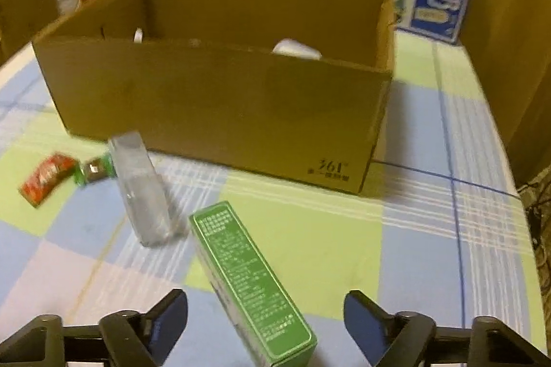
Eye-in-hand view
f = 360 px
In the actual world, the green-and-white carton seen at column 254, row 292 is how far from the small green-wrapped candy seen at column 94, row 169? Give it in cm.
22.2 centimeters
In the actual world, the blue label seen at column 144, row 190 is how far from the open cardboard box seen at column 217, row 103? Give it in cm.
9.3 centimeters
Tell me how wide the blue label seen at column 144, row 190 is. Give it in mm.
35 millimeters
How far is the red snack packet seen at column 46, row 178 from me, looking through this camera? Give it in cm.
32.2 centimeters
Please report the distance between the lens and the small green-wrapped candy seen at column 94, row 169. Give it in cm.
33.0 centimeters
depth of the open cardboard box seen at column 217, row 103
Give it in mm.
287 millimeters
